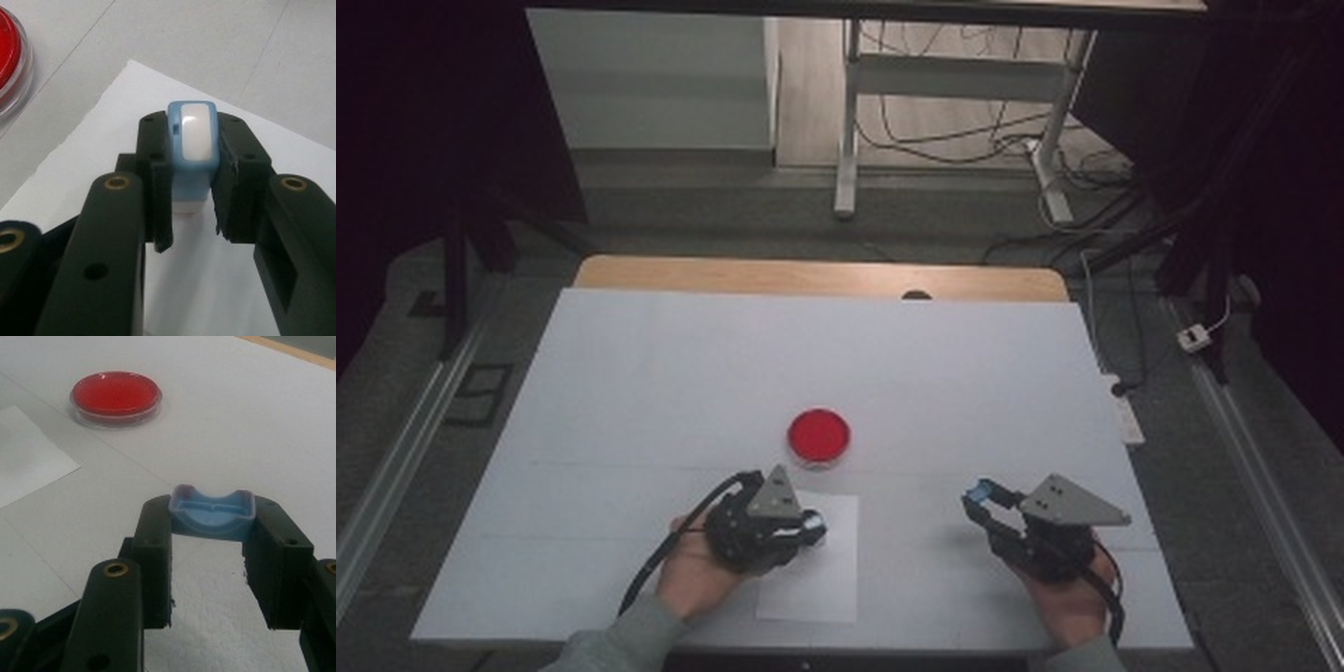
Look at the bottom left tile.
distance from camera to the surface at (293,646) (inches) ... 5.4
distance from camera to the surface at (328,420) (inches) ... 11.0
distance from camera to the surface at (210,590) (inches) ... 6.1
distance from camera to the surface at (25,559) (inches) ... 6.5
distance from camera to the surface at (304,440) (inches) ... 10.0
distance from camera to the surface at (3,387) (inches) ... 11.7
